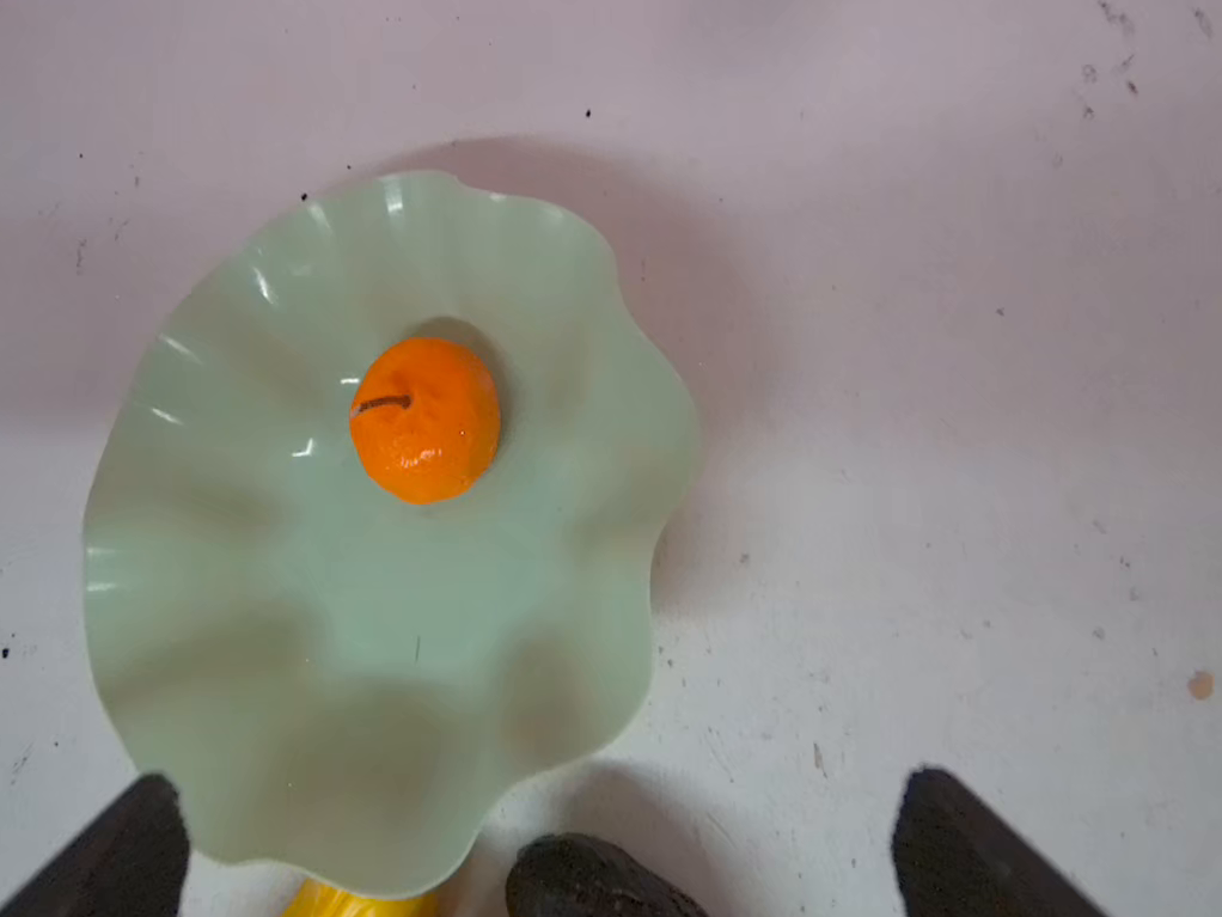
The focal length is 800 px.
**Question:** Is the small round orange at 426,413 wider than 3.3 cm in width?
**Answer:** Yes.

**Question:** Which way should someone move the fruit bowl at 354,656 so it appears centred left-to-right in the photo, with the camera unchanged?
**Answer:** right

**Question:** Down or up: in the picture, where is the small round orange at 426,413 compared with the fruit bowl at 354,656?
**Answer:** up

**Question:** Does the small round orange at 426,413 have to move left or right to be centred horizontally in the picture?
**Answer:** right

